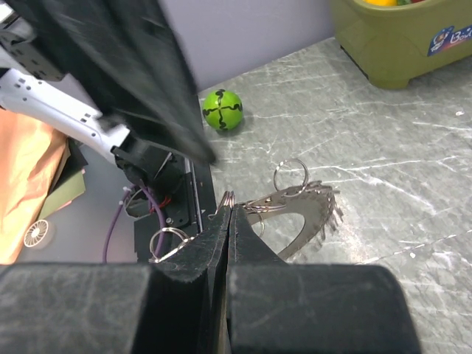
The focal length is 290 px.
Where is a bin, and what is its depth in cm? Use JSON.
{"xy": [397, 43], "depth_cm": 44.5}
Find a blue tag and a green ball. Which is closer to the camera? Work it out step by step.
Blue tag: pixel (448, 38), depth ≈ 44.6 cm
Green ball: pixel (222, 110), depth ≈ 55.4 cm
Compare the depths: 44.6 < 55.4
Closer to the camera: blue tag
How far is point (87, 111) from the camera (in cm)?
44.9
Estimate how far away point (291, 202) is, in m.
0.172
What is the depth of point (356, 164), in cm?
47.7
